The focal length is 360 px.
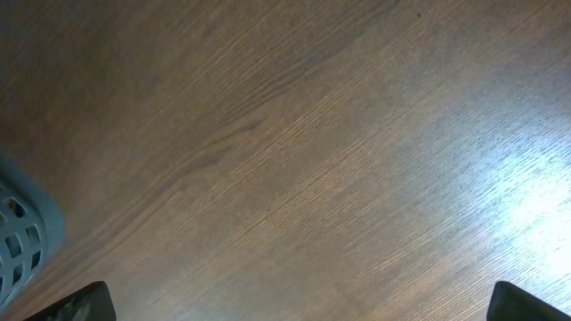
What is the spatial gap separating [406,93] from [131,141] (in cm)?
26.1

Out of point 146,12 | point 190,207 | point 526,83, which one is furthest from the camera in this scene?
point 190,207

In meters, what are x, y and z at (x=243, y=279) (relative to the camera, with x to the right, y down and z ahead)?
(-0.043, 0.123, 0.373)

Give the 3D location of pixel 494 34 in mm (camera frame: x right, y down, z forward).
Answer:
(178, -106, 297)

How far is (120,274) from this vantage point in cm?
38.9

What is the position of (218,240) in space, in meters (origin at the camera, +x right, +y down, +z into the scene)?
(-0.067, 0.081, 0.367)

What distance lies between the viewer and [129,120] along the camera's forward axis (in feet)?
1.15

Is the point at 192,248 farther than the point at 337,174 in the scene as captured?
Yes

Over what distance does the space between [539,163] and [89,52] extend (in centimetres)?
42.5

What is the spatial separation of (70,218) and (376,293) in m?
0.32

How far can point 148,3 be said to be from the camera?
1.071ft

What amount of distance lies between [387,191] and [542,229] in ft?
0.50

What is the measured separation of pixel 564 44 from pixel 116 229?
1.483ft

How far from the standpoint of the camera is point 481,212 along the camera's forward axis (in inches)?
13.02

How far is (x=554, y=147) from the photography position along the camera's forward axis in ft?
1.02

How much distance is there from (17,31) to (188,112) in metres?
0.17

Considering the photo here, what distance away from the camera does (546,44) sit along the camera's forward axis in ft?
0.96

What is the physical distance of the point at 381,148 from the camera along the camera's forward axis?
0.33m

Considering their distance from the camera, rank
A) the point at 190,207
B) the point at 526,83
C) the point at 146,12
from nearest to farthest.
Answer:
the point at 526,83
the point at 146,12
the point at 190,207

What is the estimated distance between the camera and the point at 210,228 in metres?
0.36

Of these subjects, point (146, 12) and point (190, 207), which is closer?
point (146, 12)

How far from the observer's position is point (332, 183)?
34.1 cm
